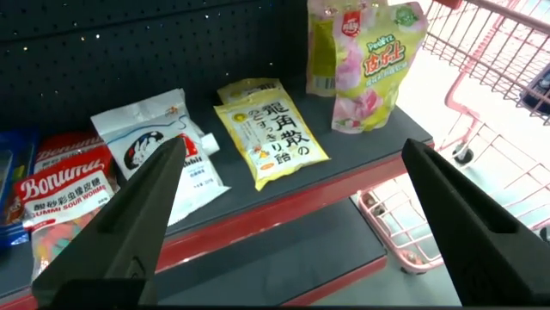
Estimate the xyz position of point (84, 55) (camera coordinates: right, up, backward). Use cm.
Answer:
(-30.1, 16.8, -44.9)

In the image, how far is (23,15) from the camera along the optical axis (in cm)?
38.8

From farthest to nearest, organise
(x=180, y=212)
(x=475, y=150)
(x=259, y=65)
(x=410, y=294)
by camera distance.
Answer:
(x=475, y=150), (x=410, y=294), (x=259, y=65), (x=180, y=212)

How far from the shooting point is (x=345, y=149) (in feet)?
1.607

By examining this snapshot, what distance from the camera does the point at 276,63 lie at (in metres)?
0.603

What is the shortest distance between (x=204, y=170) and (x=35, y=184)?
8.95 inches

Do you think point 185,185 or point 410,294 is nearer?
point 185,185

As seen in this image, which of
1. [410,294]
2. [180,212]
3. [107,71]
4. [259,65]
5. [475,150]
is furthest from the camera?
[475,150]

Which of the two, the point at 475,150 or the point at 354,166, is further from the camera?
the point at 475,150

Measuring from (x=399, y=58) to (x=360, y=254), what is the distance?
1.750 feet

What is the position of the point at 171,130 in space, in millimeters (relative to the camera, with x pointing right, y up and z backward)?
(-161, 48, -447)

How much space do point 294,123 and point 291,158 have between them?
0.077 meters

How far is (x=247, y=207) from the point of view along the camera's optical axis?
16.33 inches

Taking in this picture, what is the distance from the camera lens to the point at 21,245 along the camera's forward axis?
37.2 cm

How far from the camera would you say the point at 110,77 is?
19.17 inches

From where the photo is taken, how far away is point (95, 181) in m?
0.384

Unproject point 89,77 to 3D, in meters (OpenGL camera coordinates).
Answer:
(-0.307, 0.140, -0.473)

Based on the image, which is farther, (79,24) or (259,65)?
(259,65)

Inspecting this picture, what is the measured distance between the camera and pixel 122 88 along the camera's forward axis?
0.507 m

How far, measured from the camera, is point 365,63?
0.432m

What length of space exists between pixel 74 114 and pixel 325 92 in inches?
18.60

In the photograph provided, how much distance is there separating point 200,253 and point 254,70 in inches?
14.90

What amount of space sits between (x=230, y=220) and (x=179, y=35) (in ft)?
1.075
